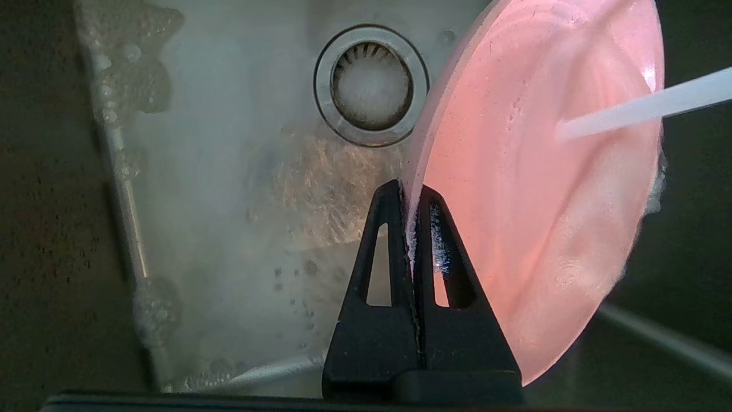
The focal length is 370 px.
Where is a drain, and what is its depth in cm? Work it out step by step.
Location: (371, 85)
Opposite edges: (345, 139), (394, 32)
Apparent size = sqrt((394 - 345)**2 + (139 - 32)**2) = 118 px
Actual size ~ 11.6 cm
Depth = focal length * actual size / apparent size = 370 * 11.6 / 118 = 36.4 cm
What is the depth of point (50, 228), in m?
0.229
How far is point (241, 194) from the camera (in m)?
0.342
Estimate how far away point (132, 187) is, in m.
0.315
